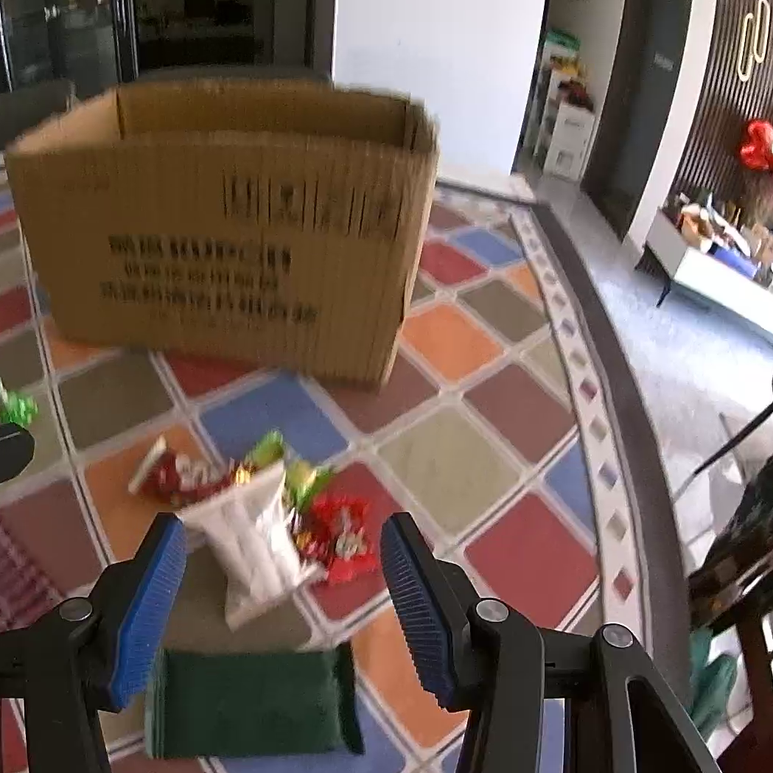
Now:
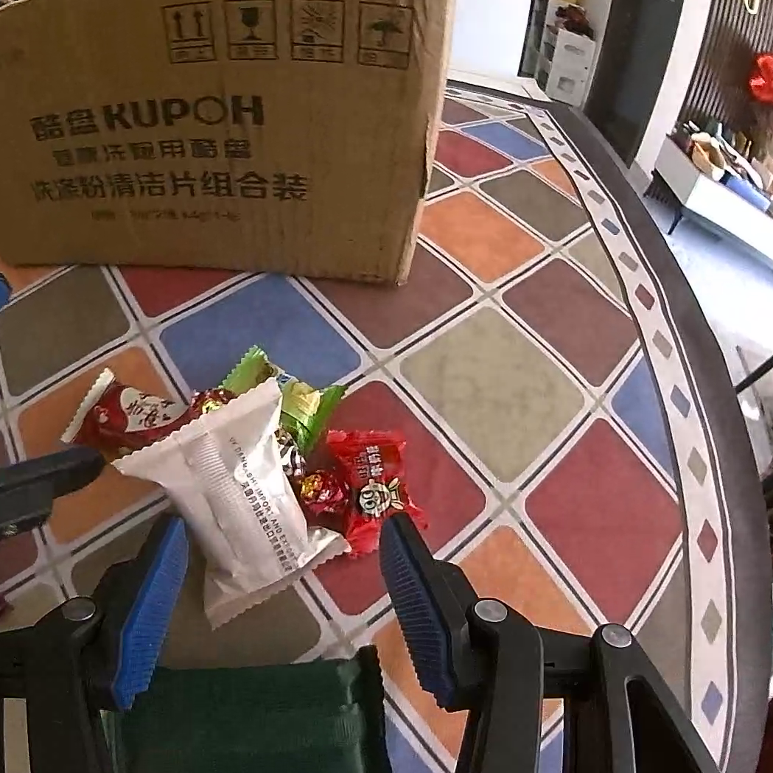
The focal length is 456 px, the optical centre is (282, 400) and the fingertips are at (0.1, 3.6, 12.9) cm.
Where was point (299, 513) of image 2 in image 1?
[295, 552]
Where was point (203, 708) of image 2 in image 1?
[226, 683]
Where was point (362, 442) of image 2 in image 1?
[338, 504]
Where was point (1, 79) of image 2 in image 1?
[87, 201]
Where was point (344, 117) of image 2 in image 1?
[347, 271]
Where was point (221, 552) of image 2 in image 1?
[244, 576]
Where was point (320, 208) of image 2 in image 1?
[325, 331]
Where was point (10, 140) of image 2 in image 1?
[89, 248]
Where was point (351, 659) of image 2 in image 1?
[332, 650]
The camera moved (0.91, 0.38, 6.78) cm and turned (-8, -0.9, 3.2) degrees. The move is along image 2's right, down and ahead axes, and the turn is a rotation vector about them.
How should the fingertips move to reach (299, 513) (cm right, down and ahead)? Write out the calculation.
In image 1: (295, 552)
Lens distortion: too large to triangulate
Depth: about 13.0 cm
Right of the camera = (x - centre x) * depth / focal length = (299 - 282) * 13.0 / 456 = 0.5 cm
Down from the camera = (y - centre y) * depth / focal length = (513 - 400) * 13.0 / 456 = 3.2 cm
From the fingertips = (right, down, depth) - fingertips = (0.5, 3.2, 13.0) - (0.1, 3.6, 12.9) = (0.4, -0.4, 0.1) cm
If I closed now, would that point be between the fingertips? yes
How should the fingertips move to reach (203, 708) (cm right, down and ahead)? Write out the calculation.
In image 1: (226, 683)
Lens distortion: large, but it has little effect on this depth
Without the rotation = (226, 683) rotated by (8, 0.9, -3.2) degrees = (250, 603)
Parallax in y = 603 - 708 = -105 px
Pixels from centre = 603 - 400 = 203 px
Depth = (focal length * move down - pixels from centre * move ahead) / parallax = (456 * 0.38 - 203 * 6.78) / (-105) = (173.28 - 1376.34) / (-105) = -1203.06 / (-105) = 11.5 cm
Right of the camera: about -2.4 cm
Down from the camera: about 9.5 cm
From the fingertips = (right, down, depth) - fingertips = (-2.4, 9.5, 11.5) - (0.1, 3.6, 12.9) = (-2.5, 5.9, -1.4) cm
If I closed now, would that point be between the fingertips? no
